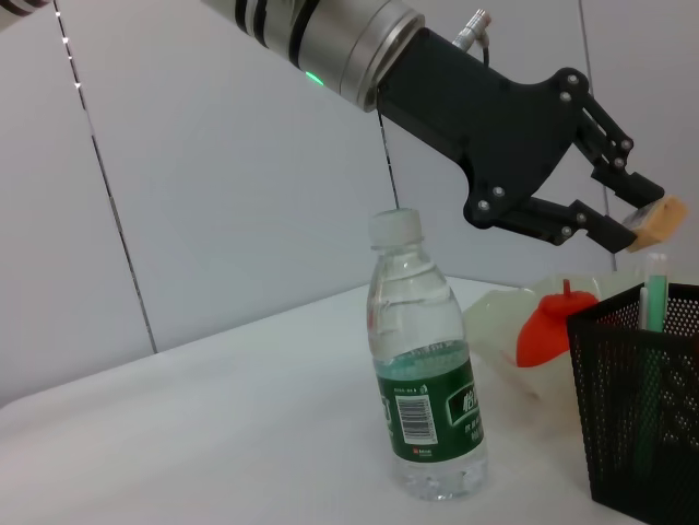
- Who's closer to the camera, the pen holder at pixel (643, 406) or the upright bottle at pixel (423, 373)?
- The pen holder
- Check whether the upright bottle at pixel (423, 373) measures more than 10 centimetres from side to side. Write 1 for yes and 0 for no.
- 0
- What is the true length of the upright bottle at pixel (423, 373), not its size in pixels? Report lengths in centimetres. A rough figure will do. Don't use digits.
- Eighteen centimetres
